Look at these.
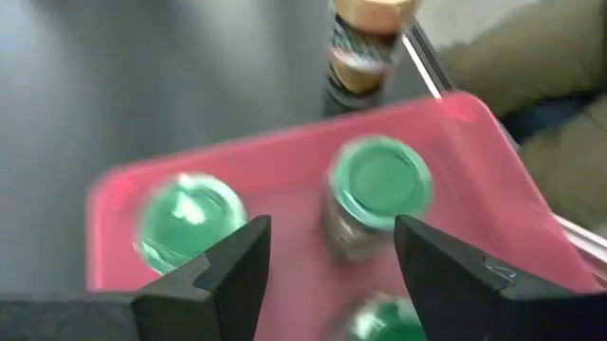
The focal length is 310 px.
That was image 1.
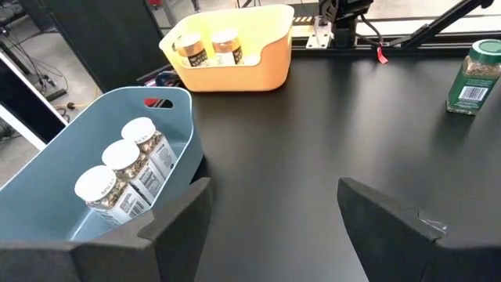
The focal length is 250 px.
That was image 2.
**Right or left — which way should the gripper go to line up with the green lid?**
right

